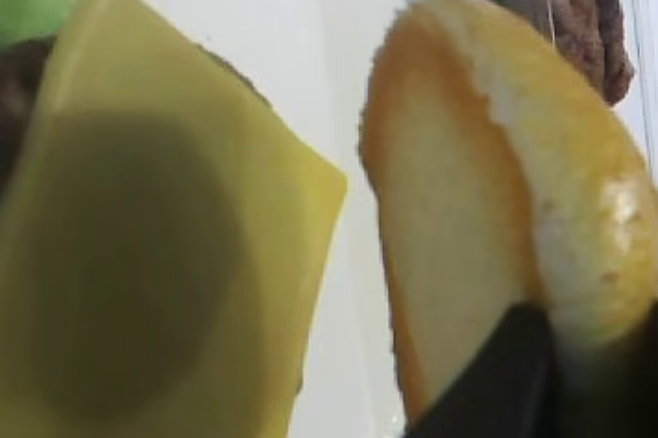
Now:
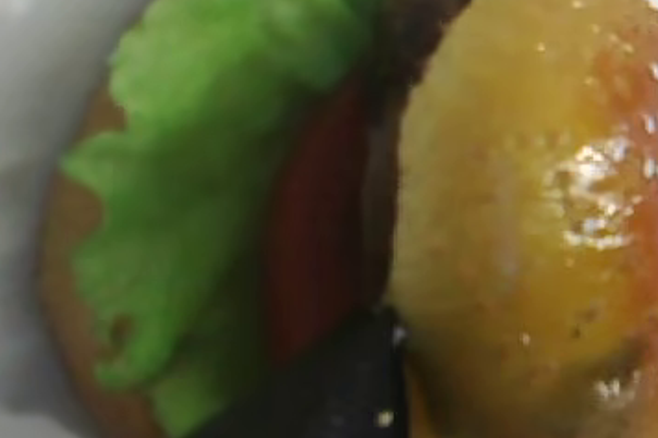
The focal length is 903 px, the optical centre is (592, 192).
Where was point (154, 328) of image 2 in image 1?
out of view
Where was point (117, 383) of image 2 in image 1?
out of view
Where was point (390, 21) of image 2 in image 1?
out of view
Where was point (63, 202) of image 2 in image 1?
out of view
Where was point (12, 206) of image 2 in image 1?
out of view
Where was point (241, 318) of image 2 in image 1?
out of view
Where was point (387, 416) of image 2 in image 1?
on the gripper
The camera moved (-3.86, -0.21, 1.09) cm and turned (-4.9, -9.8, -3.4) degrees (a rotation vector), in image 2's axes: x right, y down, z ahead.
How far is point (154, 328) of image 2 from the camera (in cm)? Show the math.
Same point in image 1: out of view, so can't triangulate
Depth ~ 11.8 cm
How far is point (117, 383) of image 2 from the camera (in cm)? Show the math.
Same point in image 1: out of view, so can't triangulate
Depth ~ 11.7 cm
